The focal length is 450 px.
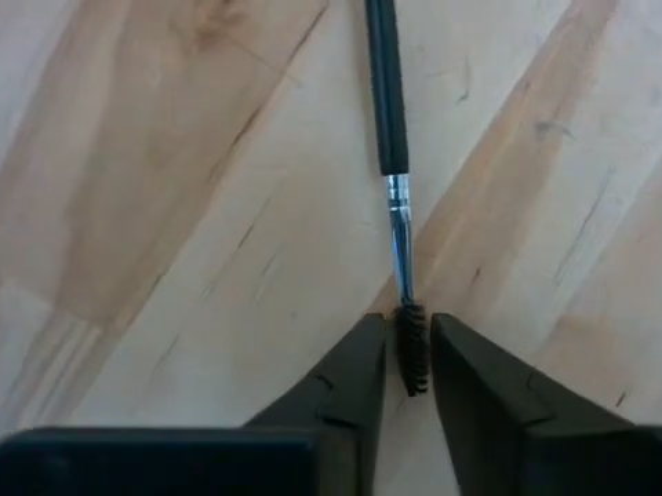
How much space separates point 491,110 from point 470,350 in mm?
60

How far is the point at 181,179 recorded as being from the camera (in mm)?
100

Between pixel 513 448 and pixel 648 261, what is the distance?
9.2 cm

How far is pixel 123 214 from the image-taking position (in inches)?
3.90

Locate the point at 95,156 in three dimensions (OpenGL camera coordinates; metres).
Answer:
(-0.049, 0.019, -0.097)

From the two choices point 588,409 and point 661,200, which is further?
point 661,200

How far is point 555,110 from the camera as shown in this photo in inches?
4.29

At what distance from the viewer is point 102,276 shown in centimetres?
10.0

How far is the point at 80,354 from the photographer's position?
102 millimetres

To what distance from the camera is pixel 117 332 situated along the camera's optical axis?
0.10 metres

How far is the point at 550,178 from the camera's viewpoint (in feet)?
0.37

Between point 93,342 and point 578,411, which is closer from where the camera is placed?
point 578,411

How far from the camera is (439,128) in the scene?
106 millimetres

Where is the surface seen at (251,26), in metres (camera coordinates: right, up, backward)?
(-0.017, 0.047, -0.097)

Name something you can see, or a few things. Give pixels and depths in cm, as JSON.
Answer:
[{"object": "thin black-handled paintbrush", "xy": [389, 124], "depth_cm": 9.9}, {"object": "wooden bench", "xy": [130, 179], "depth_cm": 9.8}]

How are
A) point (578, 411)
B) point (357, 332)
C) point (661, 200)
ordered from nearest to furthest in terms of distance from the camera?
point (578, 411) → point (357, 332) → point (661, 200)

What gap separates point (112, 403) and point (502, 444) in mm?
85

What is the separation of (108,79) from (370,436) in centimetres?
8.6
